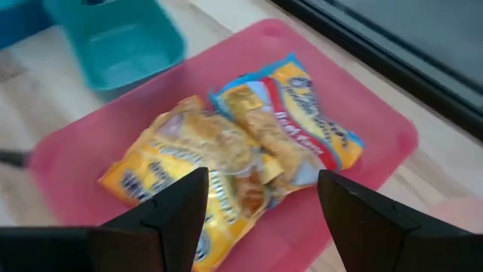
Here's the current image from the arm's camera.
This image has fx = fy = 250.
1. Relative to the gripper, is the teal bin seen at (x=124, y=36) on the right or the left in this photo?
left
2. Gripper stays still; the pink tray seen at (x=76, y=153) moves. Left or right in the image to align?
right
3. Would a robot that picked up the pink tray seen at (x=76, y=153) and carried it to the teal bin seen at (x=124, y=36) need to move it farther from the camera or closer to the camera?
farther
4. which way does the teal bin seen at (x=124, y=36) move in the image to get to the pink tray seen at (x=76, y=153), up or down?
down
